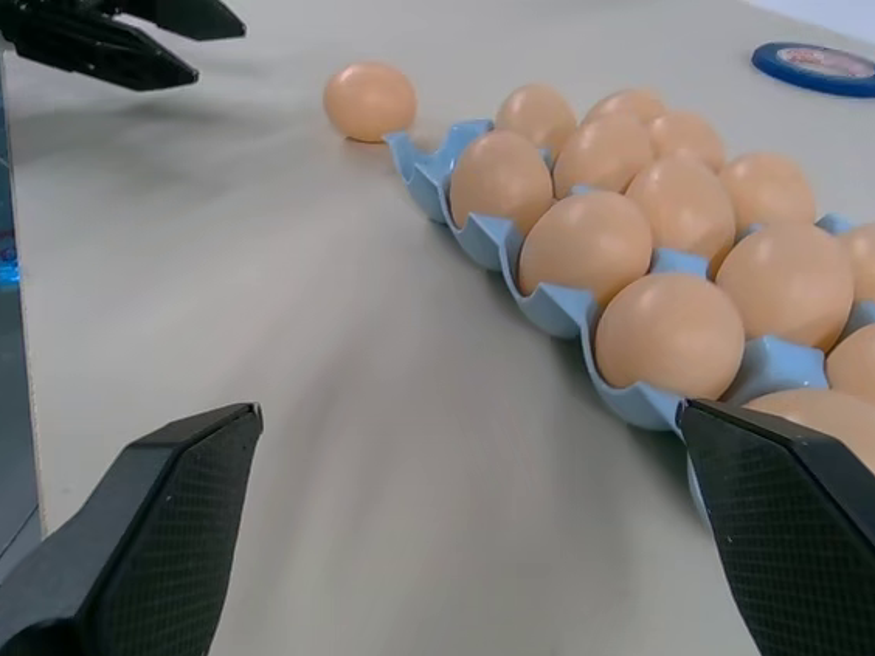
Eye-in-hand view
What width must the gripper clear to close on the egg at (x=670, y=334)? [meters]
0.041 metres
